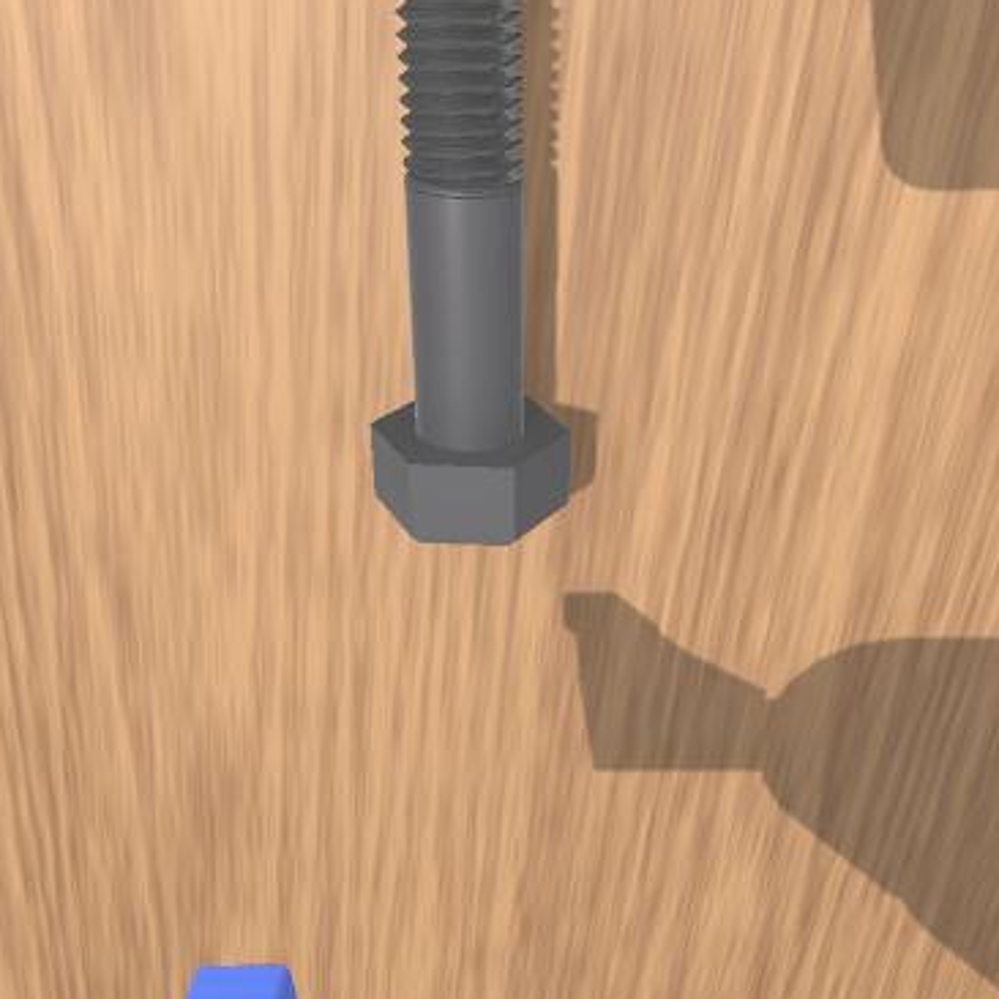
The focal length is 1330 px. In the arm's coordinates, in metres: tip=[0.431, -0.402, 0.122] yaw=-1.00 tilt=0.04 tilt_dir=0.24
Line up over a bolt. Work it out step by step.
Bolt: pixel (465, 263)
Going straight down, the gripper lands at: (647, 488)
Gap right in the picture ≈ -0.024 m
Gap up in the picture ≈ 0.043 m
Picture right, in the arm's axes = (cos(yaw), sin(yaw)) = (cos(-1.00), sin(-1.00)) = (0.540, -0.841)
Picture up, in the arm's axes = (-sin(yaw), cos(yaw)) = (0.841, 0.540)
Move = gap right * picture right + gap up * picture up = -0.024 * (0.540, -0.841) + 0.043 * (0.841, 0.540) = (0.023, 0.043) m
Target = tip + move = (0.431, -0.402) + (0.023, 0.043) = (0.454, -0.359) m
Length of the move = sqrt(0.023^2 + 0.043^2) = 0.049 m
Lined up before moving (within 0.02 m)? 0.049 >= 0.02, so no
